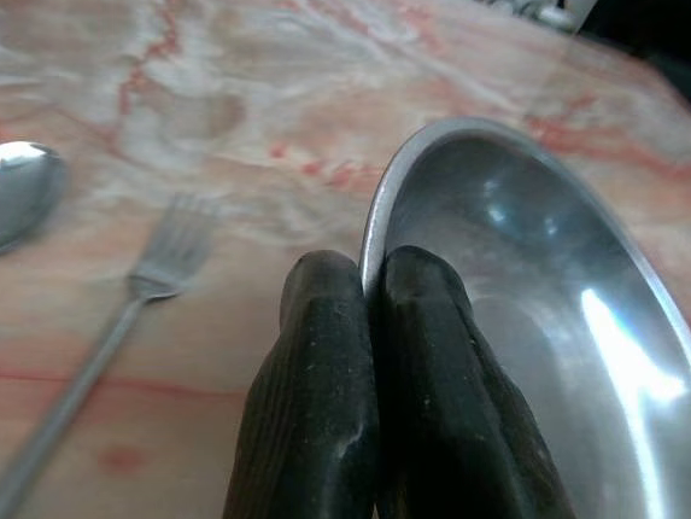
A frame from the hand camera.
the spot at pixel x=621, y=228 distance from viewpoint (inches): 7.5
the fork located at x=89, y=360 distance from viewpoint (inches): 6.5
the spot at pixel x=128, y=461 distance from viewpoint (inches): 5.8
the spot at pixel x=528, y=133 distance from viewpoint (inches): 16.7
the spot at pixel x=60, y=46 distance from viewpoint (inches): 11.9
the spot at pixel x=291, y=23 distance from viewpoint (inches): 17.6
